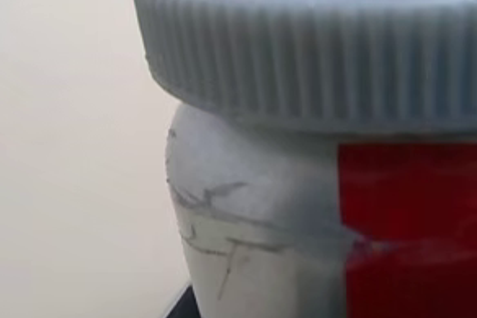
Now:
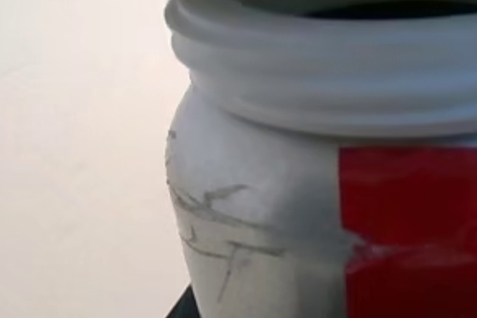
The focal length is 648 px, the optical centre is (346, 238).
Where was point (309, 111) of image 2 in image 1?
moved
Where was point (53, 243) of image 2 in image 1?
[41, 153]
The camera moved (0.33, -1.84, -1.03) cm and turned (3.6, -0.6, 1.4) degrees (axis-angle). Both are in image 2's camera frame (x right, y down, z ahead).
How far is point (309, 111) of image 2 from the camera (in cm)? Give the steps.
Same point in image 1: it moved, so can't triangulate
Estimated depth ≈ 6.3 cm
